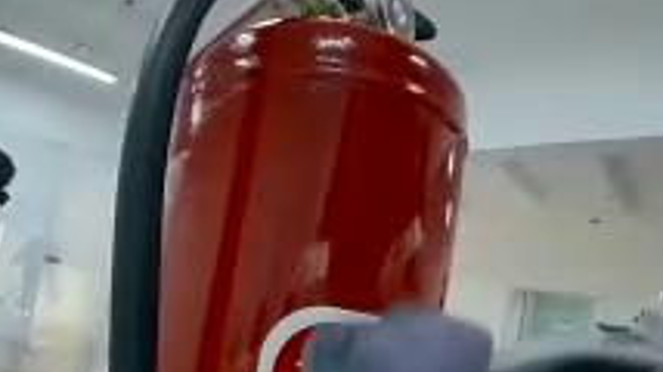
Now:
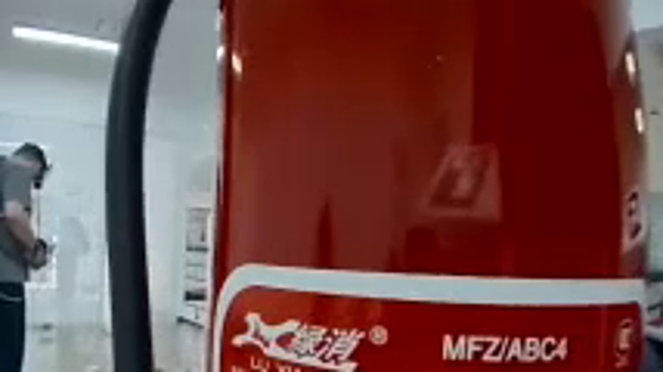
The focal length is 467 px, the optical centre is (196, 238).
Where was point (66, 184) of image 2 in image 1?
[12, 195]
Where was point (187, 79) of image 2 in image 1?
hidden
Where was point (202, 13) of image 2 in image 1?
hidden
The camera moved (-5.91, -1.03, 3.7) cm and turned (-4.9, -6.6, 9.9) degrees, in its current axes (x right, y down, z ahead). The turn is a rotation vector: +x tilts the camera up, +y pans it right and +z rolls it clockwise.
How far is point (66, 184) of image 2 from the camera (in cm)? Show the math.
Match in image 1: (12, 195)
Lens distortion: small
Corrected for the turn = (12, 195) rotated by (4.9, 6.6, -9.9) degrees = (62, 184)
Parallax in x = 62 - 66 = -4 px, too small to triangulate
Depth by eye: about 401.3 cm
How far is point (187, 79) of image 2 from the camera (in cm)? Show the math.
Match in image 1: hidden, so can't triangulate
Depth by eye: about 430.3 cm
